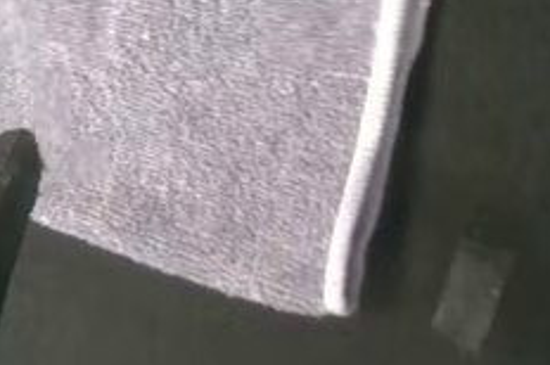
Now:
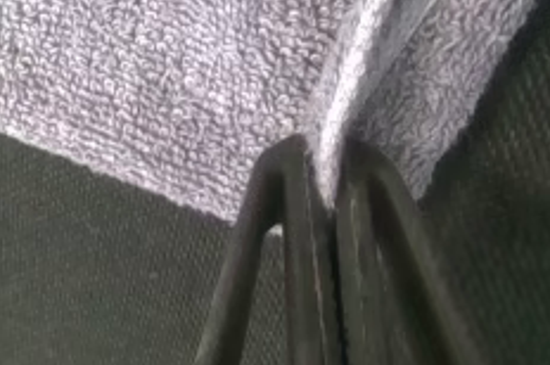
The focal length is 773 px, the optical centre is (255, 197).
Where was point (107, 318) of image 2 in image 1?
[101, 351]
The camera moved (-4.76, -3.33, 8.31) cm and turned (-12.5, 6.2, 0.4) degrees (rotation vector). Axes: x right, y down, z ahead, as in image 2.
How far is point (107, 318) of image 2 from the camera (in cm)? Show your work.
Match in image 1: (101, 351)
Lens distortion: small
With the camera's turn undone = (101, 351) rotated by (12.5, -6.2, -0.4) degrees = (16, 183)
Shift in y = 183 − 318 = -135 px
Pixels from centre = 183 − 197 = -14 px
Depth = (focal length × move down − pixels from centre × move ahead) ÷ shift = (773 × (-3.33) − (-14) × 8.31) ÷ (-135) = (-2574.09 − (-116.34)) ÷ (-135) = -2457.75 ÷ (-135) = 18.2 cm
